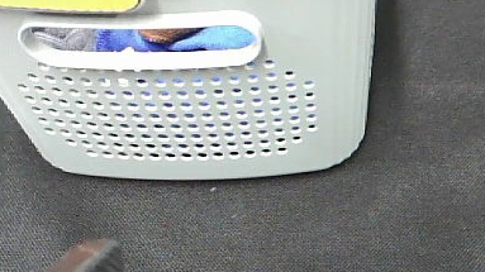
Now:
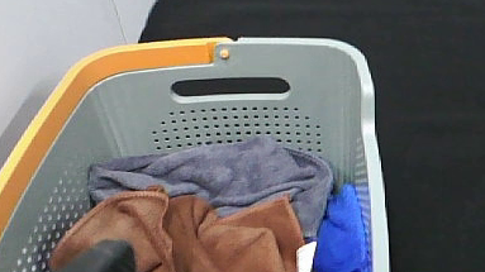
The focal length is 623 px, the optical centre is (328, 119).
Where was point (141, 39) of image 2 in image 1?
out of view
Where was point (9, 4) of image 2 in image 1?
out of view
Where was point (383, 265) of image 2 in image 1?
out of view
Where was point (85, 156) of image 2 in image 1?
out of view
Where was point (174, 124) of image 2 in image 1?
out of view
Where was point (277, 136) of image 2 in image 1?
out of view
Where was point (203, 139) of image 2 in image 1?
out of view
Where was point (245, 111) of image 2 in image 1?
out of view
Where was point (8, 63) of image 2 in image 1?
out of view
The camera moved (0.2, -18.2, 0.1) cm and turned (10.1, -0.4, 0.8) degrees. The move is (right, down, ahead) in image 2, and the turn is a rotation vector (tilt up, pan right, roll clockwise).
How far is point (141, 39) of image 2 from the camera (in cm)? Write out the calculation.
Same point in image 1: out of view, so can't triangulate
Estimated depth ~ 94.7 cm
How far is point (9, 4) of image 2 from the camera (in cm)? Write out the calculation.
Same point in image 1: out of view, so can't triangulate
Estimated depth ~ 55.5 cm
